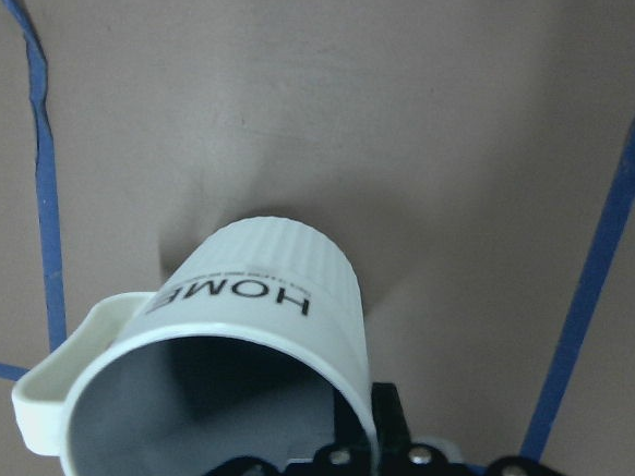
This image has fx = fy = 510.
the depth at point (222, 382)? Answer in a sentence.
Point (222, 382) sits 21.7 cm from the camera.
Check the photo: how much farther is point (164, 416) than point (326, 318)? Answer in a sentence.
The additional distance from the camera to point (164, 416), beyond point (326, 318), is 3.2 cm.
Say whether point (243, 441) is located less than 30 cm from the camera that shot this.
Yes.
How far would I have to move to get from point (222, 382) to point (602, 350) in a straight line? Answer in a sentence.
Going straight from point (222, 382) to point (602, 350) covers 16.5 cm.
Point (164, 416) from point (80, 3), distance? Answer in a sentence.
The estimated distance from point (80, 3) to point (164, 416) is 16.6 cm.
